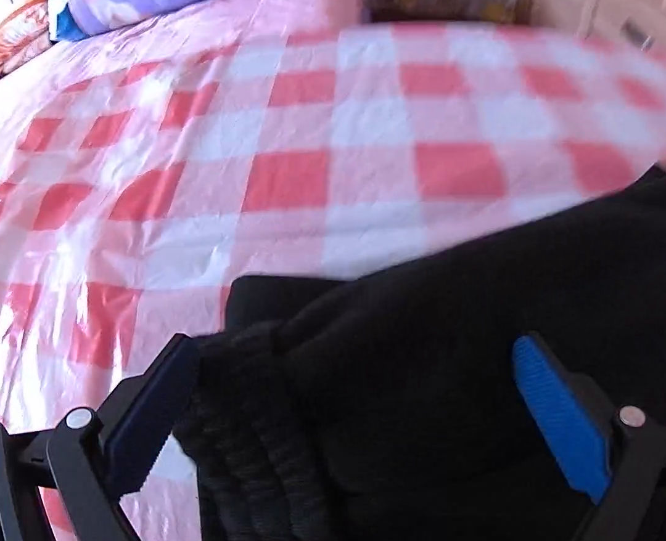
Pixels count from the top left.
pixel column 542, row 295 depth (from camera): 5in.
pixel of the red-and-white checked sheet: column 297, row 172
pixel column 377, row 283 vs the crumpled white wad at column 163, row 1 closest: Not in view.
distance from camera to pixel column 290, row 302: 6in.
